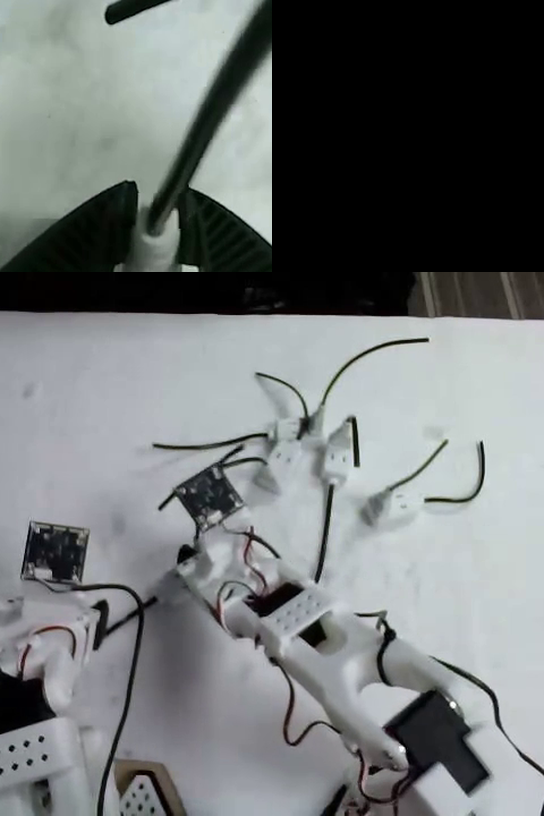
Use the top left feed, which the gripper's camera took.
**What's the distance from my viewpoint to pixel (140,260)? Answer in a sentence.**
It's roughly 125 mm from the lens.

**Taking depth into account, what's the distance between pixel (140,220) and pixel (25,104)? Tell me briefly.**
Around 61 mm.

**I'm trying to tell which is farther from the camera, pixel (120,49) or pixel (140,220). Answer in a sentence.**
I'd go with pixel (120,49).

